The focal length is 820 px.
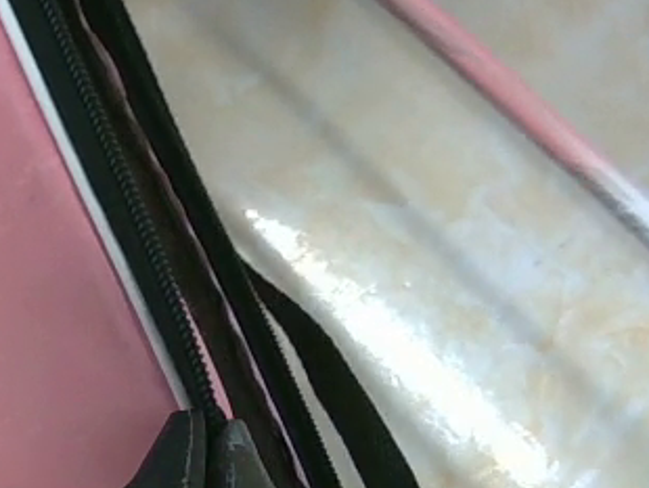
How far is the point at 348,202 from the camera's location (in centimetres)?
26.7

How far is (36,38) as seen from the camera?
142 millimetres

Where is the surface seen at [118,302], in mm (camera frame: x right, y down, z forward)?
(-37, 10, 143)

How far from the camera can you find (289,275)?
257 millimetres

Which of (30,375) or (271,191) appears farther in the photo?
(271,191)

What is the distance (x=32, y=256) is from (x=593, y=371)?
0.197 meters

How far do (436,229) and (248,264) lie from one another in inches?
2.49

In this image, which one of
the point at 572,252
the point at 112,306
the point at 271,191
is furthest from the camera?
the point at 572,252

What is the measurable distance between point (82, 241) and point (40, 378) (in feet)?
0.091

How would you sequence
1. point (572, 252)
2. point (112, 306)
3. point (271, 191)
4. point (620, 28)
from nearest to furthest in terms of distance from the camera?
1. point (112, 306)
2. point (271, 191)
3. point (572, 252)
4. point (620, 28)

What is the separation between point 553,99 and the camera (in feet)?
0.967

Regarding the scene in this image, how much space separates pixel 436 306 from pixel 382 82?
75 mm

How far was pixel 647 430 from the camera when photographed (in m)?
0.280

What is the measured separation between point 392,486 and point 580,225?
109 millimetres

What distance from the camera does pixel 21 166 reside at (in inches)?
5.72

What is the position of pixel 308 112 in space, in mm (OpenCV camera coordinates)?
(-6, -42, 269)

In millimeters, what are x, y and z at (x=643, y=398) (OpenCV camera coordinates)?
(104, 52, 282)

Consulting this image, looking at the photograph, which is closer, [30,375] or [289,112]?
[30,375]

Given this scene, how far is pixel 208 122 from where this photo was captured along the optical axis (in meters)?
0.259

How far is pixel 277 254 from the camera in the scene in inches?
10.10

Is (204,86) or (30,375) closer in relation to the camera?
(30,375)

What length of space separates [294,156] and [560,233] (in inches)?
3.64

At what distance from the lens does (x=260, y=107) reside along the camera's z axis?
265 millimetres
